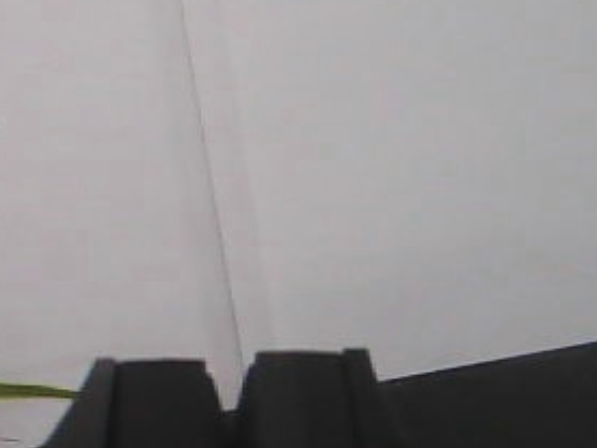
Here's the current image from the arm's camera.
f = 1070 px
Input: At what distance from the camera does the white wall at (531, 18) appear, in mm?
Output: About 767 mm.
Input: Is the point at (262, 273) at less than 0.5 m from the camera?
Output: No.
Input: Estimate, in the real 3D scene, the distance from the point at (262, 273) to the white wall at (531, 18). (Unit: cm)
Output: About 26.8 cm.
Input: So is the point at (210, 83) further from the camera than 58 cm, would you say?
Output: Yes.
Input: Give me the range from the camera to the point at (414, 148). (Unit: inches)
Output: About 30.9 in.
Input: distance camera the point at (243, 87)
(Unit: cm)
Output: About 74.6 cm.
